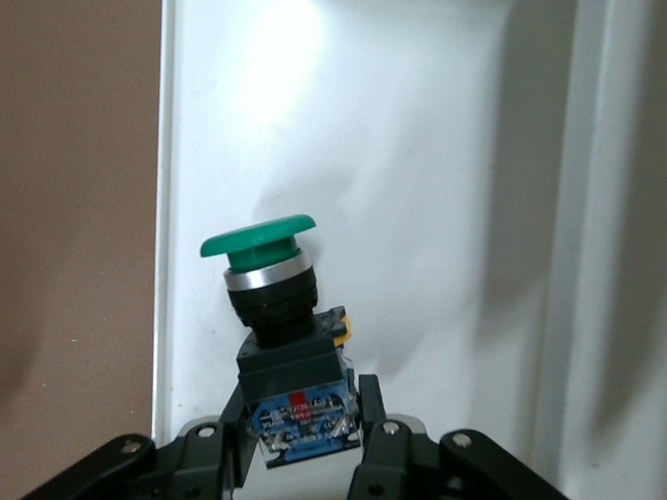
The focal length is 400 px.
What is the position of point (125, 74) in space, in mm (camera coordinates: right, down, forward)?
(-125, -106, 238)

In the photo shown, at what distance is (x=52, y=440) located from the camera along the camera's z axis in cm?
26.6

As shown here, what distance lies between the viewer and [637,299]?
0.168 meters

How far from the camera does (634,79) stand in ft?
0.532

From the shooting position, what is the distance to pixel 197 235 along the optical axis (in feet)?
0.607

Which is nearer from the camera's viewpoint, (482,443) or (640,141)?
(482,443)

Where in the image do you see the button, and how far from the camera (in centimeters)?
(273, 333), 12.5 centimeters

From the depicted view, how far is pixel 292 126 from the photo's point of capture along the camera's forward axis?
0.620 feet

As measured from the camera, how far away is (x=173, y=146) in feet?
0.611

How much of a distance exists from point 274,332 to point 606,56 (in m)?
0.170

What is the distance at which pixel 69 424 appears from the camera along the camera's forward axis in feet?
0.869

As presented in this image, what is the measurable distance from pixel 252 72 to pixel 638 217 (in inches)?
7.07

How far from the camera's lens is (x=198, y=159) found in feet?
0.612

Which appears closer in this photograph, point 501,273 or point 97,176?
point 501,273

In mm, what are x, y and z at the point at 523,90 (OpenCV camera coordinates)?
(91, -79, 194)

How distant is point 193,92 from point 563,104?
0.177 metres

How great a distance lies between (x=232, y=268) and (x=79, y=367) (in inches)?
8.02
